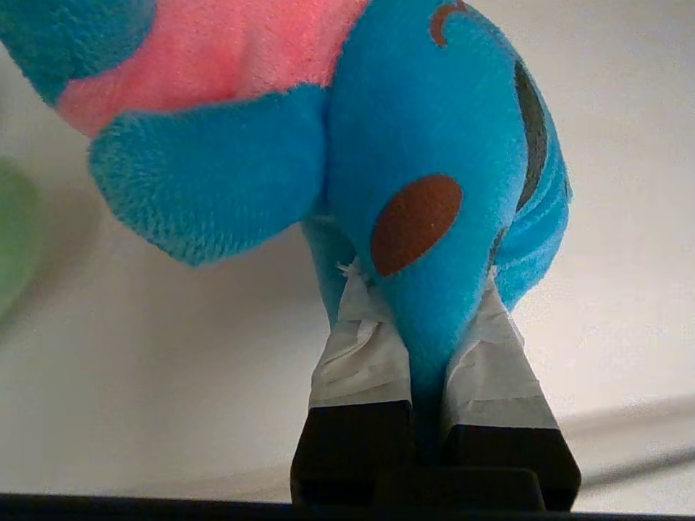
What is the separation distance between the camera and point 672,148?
1.212ft

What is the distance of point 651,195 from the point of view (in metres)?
0.336

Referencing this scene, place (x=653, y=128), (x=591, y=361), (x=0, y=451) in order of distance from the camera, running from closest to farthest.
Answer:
1. (x=0, y=451)
2. (x=591, y=361)
3. (x=653, y=128)

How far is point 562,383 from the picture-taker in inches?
9.84

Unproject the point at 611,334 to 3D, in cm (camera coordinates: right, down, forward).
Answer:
(15.8, 4.4, 27.5)

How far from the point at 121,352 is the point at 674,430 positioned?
12.00 inches

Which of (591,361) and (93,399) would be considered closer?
(93,399)

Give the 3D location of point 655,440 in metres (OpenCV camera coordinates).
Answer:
(0.180, 0.105, 0.266)

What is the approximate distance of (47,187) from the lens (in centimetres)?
19.5

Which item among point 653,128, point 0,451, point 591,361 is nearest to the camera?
point 0,451

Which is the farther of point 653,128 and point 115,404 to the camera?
point 653,128

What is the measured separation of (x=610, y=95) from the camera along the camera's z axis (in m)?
0.365

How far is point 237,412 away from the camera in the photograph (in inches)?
7.53

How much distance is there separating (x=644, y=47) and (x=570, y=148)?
0.611ft

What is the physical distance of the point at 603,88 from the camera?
14.34 inches

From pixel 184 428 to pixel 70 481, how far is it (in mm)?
40

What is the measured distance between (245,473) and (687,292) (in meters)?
0.307

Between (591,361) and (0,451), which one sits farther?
(591,361)

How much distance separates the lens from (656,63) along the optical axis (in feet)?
1.349

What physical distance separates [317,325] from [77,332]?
0.310ft

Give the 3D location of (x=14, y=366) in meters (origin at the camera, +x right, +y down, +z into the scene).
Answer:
(-0.118, 0.038, 0.170)

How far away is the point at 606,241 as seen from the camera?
0.988ft

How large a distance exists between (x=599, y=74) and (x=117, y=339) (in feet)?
1.279
